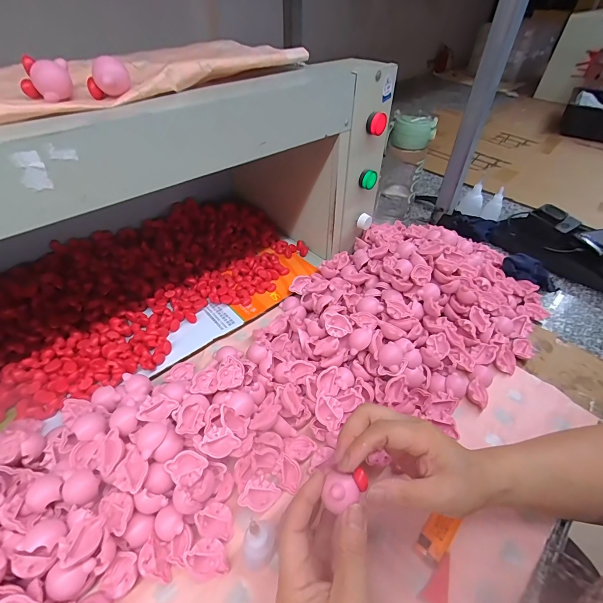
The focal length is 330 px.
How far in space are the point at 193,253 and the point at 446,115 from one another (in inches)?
39.95

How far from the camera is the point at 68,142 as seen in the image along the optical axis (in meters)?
0.235

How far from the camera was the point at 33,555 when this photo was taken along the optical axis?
0.245 metres

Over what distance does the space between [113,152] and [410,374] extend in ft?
1.184

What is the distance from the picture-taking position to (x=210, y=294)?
1.587ft

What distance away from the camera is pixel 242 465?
32.2 centimetres

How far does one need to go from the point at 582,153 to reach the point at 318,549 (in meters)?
1.111

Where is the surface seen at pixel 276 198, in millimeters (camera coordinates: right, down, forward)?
(-47, -197, 629)

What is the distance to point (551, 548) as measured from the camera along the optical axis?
0.291m

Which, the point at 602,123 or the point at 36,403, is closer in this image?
the point at 36,403

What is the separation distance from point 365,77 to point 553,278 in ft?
1.476

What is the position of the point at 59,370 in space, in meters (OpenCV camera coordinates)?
(-0.277, 0.079, 0.378)

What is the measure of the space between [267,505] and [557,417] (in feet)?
1.109

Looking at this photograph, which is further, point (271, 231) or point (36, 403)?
point (271, 231)

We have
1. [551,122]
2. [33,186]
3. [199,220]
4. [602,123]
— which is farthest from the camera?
[551,122]

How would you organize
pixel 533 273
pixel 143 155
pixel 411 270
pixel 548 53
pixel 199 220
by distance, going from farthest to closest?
pixel 548 53 → pixel 199 220 → pixel 533 273 → pixel 411 270 → pixel 143 155

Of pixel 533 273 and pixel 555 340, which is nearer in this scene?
pixel 555 340

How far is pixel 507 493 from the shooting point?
27.5 cm

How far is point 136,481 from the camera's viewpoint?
0.284 meters

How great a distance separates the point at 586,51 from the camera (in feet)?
3.135

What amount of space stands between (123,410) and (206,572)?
0.514ft

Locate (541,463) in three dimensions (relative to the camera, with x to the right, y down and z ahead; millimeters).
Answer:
(206, 139, 283)

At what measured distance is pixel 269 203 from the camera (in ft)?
2.125
